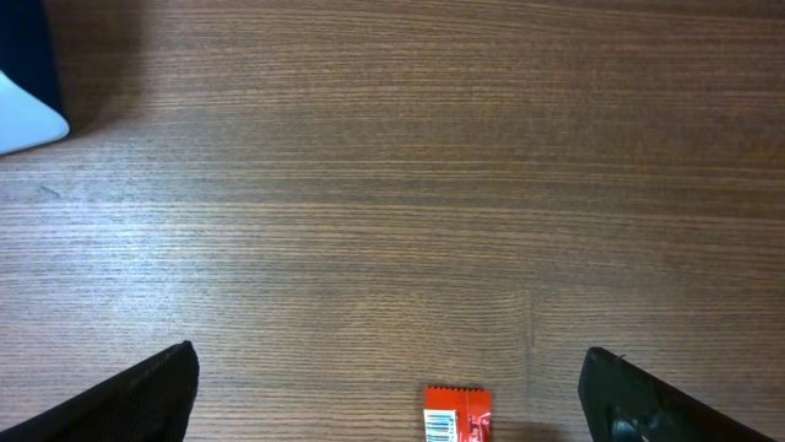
1. What direction, left or right, puts the gripper in line with the red stick pack?
a) left
b) right
b
2. How far is the red stick pack from where the picture was taken?
a) 42 cm
b) 20 cm
b
